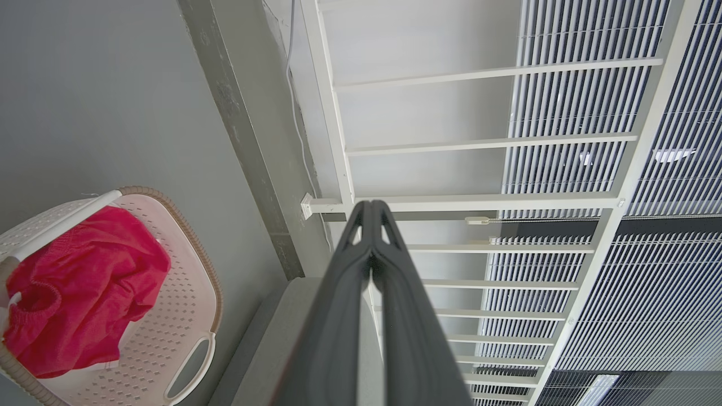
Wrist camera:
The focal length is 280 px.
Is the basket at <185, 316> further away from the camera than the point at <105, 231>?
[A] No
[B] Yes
[B]
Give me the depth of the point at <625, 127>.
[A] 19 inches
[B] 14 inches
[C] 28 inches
[C]
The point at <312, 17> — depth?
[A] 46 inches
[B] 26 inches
[B]
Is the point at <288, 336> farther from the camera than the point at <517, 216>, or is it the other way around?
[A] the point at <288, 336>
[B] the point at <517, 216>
[B]
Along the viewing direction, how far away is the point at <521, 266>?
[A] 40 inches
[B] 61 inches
[A]
